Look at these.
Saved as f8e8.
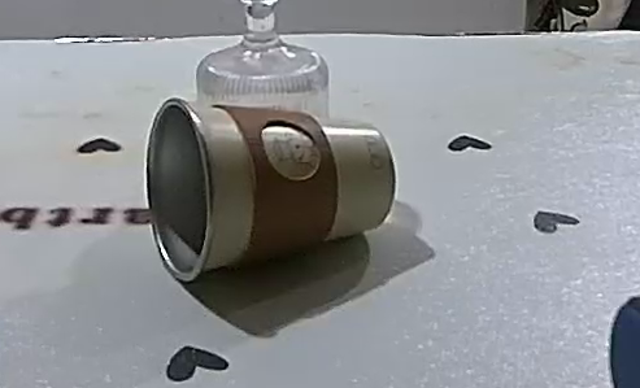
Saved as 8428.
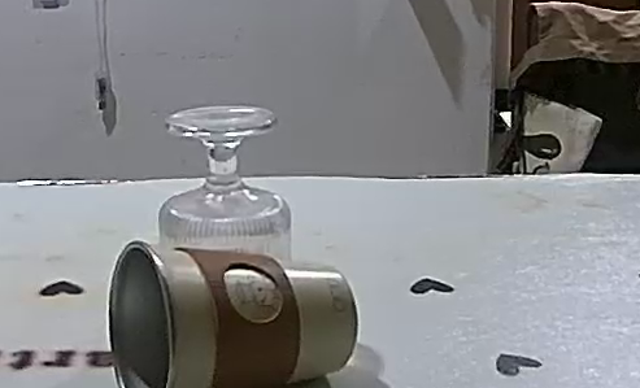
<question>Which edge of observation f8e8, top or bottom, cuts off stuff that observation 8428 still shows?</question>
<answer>Top</answer>
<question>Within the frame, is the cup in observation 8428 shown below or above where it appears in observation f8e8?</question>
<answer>Below</answer>
